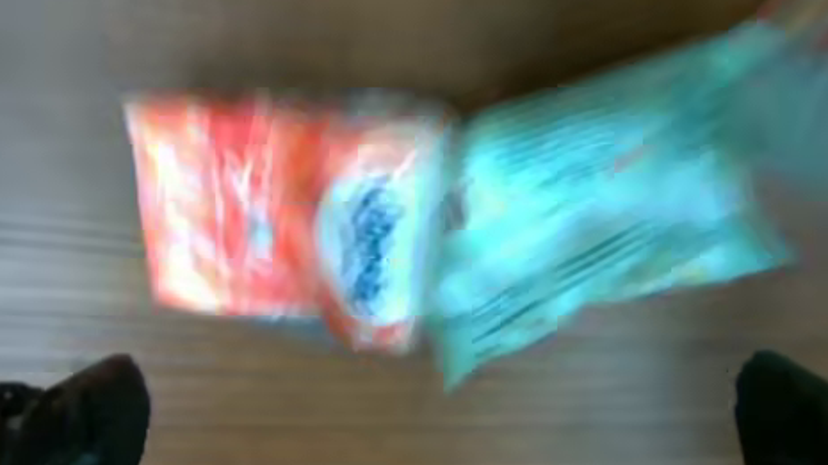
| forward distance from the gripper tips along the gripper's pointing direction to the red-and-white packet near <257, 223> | 4.8cm. |
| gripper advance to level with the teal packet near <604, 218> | 7.5cm. |
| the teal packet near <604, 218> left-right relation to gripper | Right. |
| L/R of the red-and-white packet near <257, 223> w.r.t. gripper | Left. |
